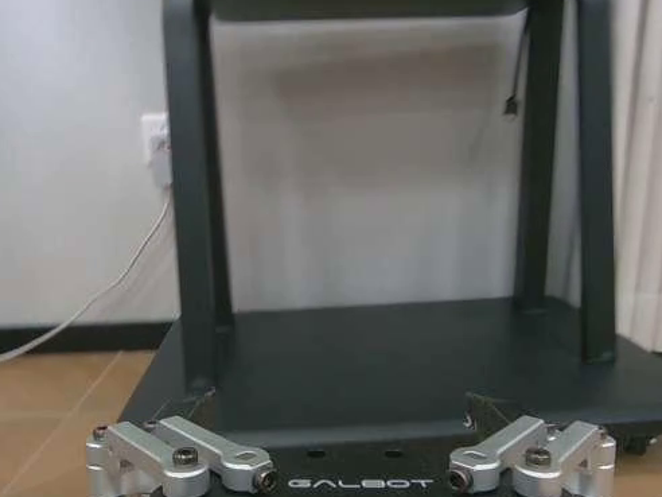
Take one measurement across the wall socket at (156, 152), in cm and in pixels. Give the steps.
Real size ≈ 12.5 cm
Edges: (153, 114), (160, 186)
Size in the image = √((160 - 153)² + (186 - 114)²) = 72 px
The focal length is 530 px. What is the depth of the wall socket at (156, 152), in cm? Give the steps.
Depth = focal length × real size / size in the image = 530 × 12.5 / 72 = 92.0 cm
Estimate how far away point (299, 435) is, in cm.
56.1
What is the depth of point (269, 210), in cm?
94.8
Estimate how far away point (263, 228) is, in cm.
95.5
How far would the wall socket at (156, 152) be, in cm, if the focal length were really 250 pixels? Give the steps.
Depth = focal length × real size / size in the image = 250 × 12.5 / 72 = 43.4 cm
